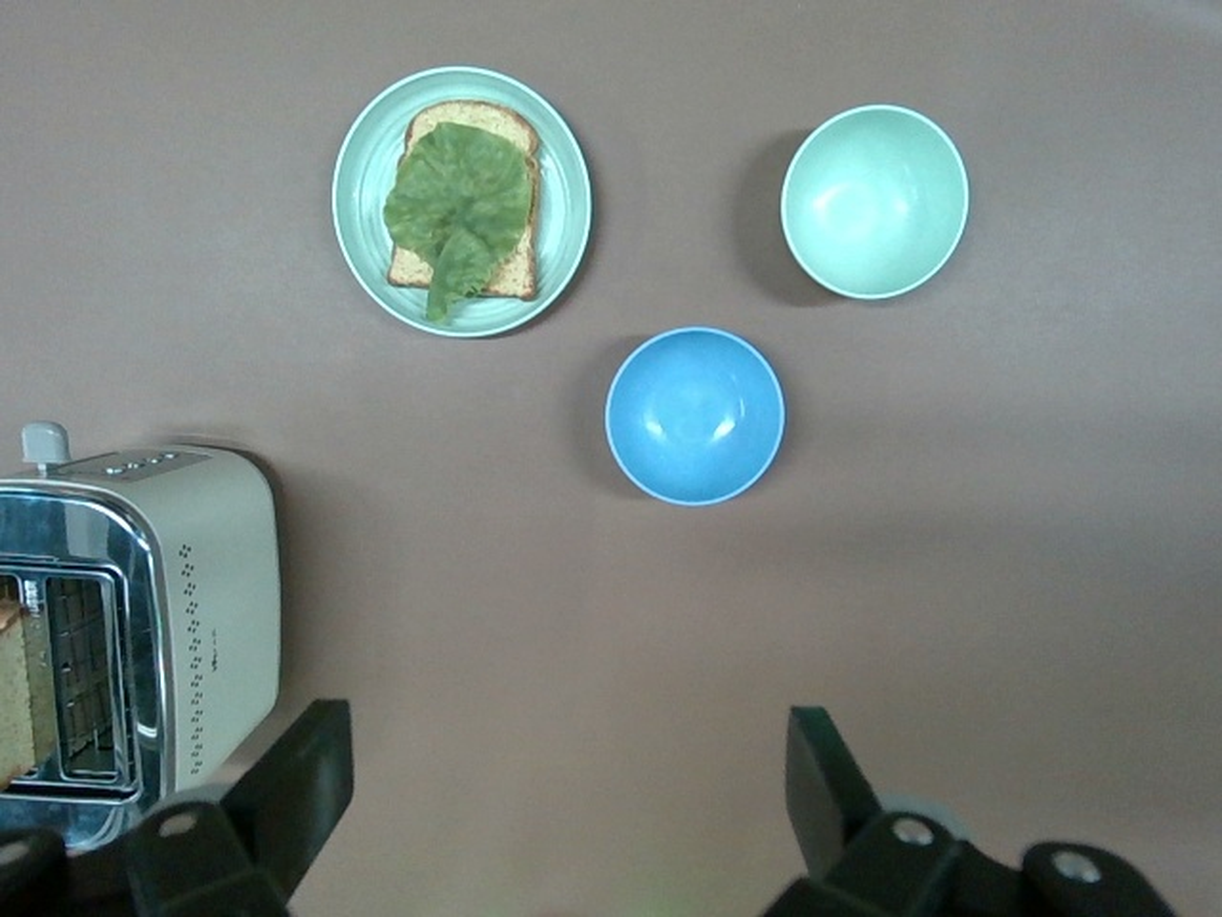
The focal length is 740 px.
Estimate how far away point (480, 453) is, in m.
0.62
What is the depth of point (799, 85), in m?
0.57
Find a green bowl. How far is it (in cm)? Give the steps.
Location: (875, 182)
Edges: (874, 106), (874, 298)
Size in pixels = 298 - 106 = 192 px
True size ~ 13.8 cm
Distance = focal length * true size / size in pixels = 740 * 13.8 / 192 = 53.2 cm
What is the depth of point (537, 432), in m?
0.62
